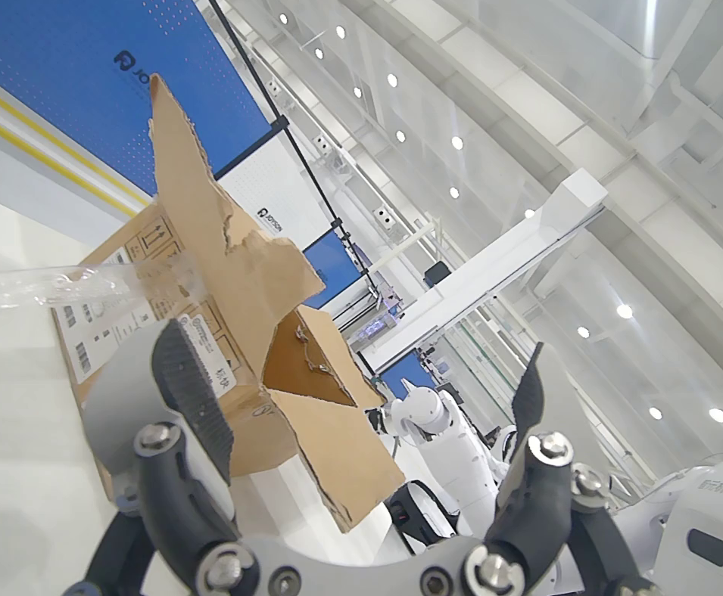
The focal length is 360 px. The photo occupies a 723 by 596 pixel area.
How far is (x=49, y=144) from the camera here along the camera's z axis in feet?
6.13

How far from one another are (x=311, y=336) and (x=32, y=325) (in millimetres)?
363

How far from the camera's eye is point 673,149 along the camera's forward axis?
4.19 meters

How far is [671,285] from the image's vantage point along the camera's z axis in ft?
15.34

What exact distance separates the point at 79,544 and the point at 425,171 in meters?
7.73

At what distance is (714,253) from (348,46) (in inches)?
274.72

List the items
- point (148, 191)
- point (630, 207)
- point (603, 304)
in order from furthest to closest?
point (603, 304)
point (630, 207)
point (148, 191)

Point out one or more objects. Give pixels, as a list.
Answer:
- clear plastic scrap (19, 288)

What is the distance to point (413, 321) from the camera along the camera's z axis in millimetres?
5547

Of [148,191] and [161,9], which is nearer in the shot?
[161,9]

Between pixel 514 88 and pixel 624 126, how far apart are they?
1.54 m

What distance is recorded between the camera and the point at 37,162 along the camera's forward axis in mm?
1698

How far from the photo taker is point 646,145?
443.8cm

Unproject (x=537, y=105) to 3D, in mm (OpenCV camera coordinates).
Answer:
(2395, -2637, 5072)

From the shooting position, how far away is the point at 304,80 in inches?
308.49

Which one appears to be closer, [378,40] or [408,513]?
[408,513]

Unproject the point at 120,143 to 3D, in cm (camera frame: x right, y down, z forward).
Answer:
(-138.6, -89.1, 209.4)

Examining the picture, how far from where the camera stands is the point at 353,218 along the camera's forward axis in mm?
7245
